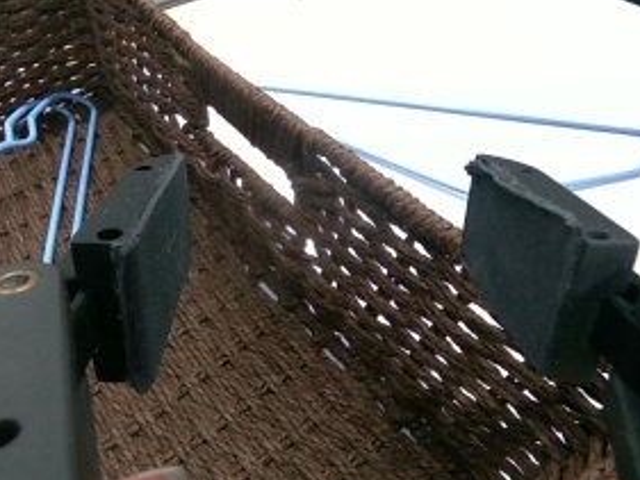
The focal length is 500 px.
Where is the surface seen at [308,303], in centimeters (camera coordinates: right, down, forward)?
(-0.6, 3.3, 26.0)

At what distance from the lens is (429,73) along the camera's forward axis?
437 millimetres

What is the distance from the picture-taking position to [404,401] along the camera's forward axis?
0.751 ft

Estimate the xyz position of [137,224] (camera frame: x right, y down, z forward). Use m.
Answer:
(-0.031, -0.003, 0.081)

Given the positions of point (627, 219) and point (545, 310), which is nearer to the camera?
point (545, 310)

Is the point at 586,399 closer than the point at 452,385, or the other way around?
the point at 586,399

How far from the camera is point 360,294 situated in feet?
0.686

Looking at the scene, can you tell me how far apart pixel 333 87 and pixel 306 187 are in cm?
22.8

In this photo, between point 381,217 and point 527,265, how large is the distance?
94mm

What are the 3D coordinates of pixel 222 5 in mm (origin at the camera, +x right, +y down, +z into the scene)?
(-108, -257, 533)

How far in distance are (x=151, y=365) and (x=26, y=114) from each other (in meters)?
0.312

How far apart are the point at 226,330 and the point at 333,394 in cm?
6.4

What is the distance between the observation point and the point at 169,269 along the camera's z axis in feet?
0.315

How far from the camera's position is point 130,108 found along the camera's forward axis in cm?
33.8

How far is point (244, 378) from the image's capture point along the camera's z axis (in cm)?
24.1

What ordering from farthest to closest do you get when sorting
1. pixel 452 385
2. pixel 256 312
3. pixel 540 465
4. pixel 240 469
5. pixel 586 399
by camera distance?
pixel 256 312
pixel 240 469
pixel 452 385
pixel 540 465
pixel 586 399

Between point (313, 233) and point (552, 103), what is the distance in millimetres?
301

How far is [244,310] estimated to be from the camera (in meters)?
0.265

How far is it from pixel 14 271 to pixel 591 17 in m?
0.602

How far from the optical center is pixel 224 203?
0.911ft

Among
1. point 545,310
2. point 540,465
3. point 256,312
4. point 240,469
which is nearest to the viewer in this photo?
point 545,310

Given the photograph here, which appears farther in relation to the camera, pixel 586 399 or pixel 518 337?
pixel 586 399

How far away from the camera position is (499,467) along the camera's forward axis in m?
0.194
